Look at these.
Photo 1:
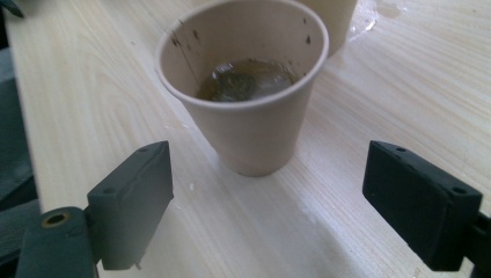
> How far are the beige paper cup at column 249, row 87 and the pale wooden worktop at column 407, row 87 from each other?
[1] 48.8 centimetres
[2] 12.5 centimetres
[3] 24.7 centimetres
[2] 12.5 centimetres
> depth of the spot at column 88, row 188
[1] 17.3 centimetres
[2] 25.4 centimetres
[1] 17.3 centimetres
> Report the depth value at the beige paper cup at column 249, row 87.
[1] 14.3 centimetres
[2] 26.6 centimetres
[1] 14.3 centimetres
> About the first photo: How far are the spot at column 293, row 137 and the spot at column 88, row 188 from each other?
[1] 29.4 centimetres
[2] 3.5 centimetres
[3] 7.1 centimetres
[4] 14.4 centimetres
[4] 14.4 centimetres
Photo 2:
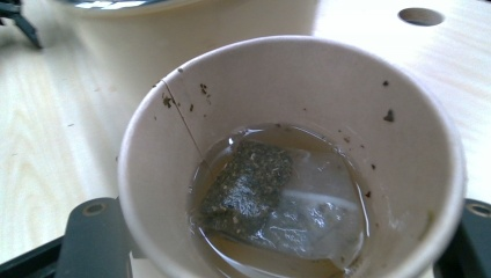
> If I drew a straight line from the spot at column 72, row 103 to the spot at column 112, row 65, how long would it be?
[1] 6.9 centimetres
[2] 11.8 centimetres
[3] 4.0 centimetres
[1] 6.9 centimetres
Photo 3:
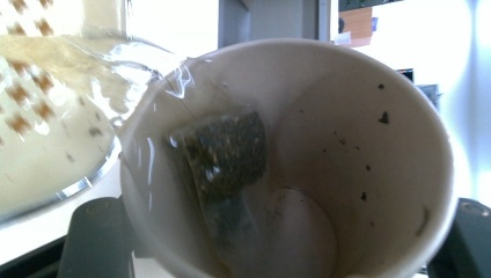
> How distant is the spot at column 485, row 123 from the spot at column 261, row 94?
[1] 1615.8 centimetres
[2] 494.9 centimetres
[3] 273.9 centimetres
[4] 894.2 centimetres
[3] 273.9 centimetres
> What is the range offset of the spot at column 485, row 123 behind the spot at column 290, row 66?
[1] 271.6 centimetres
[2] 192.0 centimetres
[2] 192.0 centimetres
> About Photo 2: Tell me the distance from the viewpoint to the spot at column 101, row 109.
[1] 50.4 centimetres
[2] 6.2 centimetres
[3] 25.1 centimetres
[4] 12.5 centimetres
[3] 25.1 centimetres
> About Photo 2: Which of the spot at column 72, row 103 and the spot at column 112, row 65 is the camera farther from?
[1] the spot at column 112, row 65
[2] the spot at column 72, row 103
[1] the spot at column 112, row 65
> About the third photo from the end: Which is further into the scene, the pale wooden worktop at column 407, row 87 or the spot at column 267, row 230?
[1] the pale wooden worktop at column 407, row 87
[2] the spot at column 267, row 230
[1] the pale wooden worktop at column 407, row 87
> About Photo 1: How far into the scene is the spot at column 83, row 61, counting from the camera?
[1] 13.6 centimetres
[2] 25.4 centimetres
[2] 25.4 centimetres
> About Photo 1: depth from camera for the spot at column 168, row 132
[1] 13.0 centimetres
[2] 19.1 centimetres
[2] 19.1 centimetres
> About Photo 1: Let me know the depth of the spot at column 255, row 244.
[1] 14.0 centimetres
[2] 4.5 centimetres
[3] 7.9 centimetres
[1] 14.0 centimetres
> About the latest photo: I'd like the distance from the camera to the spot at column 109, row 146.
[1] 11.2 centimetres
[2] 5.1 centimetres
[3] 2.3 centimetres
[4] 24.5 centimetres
[1] 11.2 centimetres
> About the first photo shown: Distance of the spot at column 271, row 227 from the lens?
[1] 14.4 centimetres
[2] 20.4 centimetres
[1] 14.4 centimetres
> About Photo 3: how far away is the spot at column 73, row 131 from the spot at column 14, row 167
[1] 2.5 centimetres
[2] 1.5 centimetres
[1] 2.5 centimetres
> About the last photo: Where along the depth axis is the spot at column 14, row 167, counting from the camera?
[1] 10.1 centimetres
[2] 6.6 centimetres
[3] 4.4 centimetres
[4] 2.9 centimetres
[1] 10.1 centimetres
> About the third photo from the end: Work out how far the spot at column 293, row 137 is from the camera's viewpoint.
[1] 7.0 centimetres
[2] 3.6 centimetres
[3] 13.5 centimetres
[3] 13.5 centimetres
